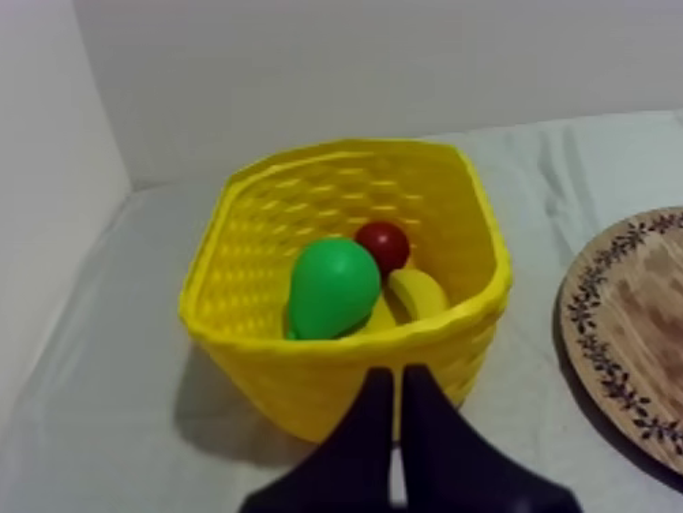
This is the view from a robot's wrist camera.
### From where this photo was taken, how far away is the point at (x=330, y=298)? Use cm.
37.0

### From where this photo was taken, how far away is the point at (x=139, y=444)? Use cm.
35.9

### From where this photo was taken, how far away is the point at (x=565, y=186)? Use cm.
52.2

### From where this photo was taken, how far away is the point at (x=263, y=224)? Use cm.
42.9

